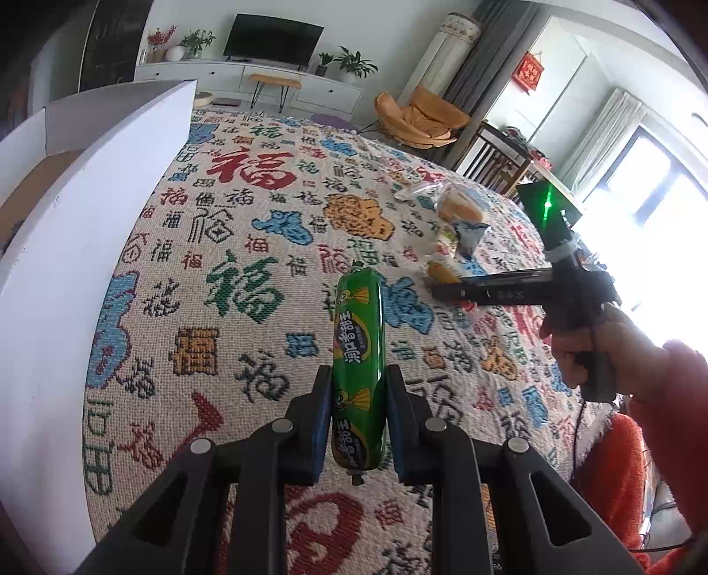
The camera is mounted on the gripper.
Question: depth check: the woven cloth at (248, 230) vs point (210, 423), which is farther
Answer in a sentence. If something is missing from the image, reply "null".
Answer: Comparing how far the woven cloth at (248, 230) and point (210, 423) are from the camera, the farther is the woven cloth at (248, 230).

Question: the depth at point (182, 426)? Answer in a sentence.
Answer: Seen from the camera, point (182, 426) lies at a depth of 12.5 cm.

